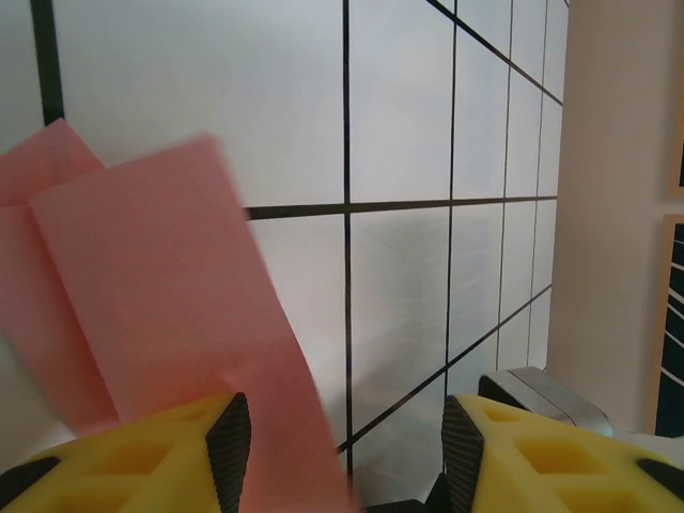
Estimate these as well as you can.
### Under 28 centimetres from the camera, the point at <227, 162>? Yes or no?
yes

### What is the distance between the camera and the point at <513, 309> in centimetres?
36.9

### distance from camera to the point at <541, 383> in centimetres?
15.4

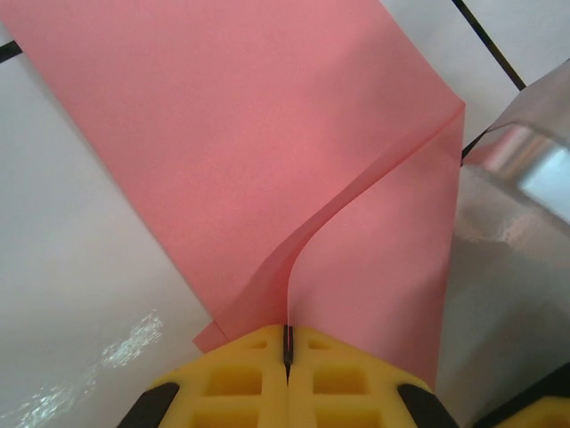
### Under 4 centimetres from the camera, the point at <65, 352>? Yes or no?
no

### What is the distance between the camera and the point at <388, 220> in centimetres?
10.6

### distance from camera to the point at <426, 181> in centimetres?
11.0

